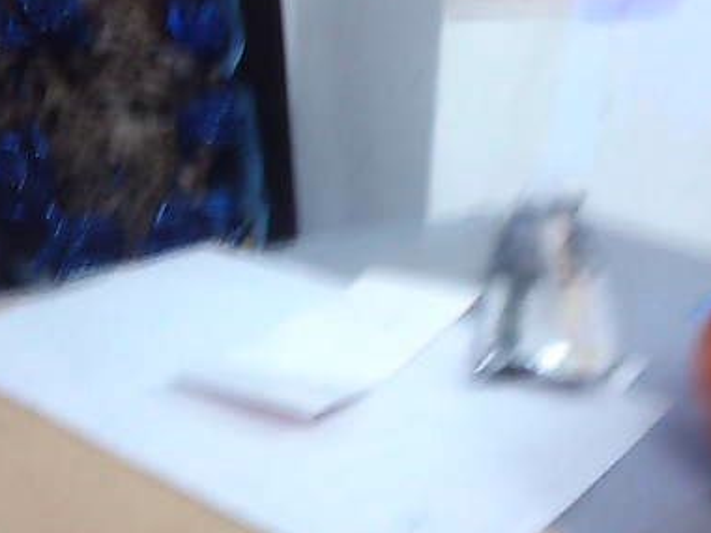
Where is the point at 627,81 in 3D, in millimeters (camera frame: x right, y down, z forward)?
(240, -164, 744)

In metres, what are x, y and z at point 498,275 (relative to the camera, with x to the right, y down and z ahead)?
(0.064, 0.004, 0.382)

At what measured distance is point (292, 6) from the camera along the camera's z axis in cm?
74.7

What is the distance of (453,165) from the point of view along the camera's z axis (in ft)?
2.120

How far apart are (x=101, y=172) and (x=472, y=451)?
0.363 metres

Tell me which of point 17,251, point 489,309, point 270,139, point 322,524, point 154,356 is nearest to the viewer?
point 322,524

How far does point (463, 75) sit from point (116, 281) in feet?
1.154

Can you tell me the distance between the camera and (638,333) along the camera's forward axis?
34.2 centimetres

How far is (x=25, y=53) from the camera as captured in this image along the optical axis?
1.682 feet

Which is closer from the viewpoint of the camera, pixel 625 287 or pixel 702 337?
pixel 702 337

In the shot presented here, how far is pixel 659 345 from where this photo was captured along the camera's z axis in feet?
1.091

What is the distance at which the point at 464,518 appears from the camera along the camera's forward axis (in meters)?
0.217

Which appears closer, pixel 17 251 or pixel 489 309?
pixel 489 309

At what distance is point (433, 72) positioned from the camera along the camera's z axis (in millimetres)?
614

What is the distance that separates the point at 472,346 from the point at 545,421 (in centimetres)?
5.4

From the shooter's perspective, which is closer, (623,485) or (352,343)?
(623,485)

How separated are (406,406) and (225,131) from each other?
13.86 inches

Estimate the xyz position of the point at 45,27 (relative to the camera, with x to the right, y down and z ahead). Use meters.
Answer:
(-0.192, -0.148, 0.520)

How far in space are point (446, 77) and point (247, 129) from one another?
0.150 meters

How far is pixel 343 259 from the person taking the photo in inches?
16.00

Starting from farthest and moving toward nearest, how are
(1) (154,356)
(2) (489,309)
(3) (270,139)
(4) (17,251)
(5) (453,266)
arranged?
(3) (270,139)
(4) (17,251)
(5) (453,266)
(2) (489,309)
(1) (154,356)

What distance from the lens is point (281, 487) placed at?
226mm

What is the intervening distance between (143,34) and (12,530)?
421mm
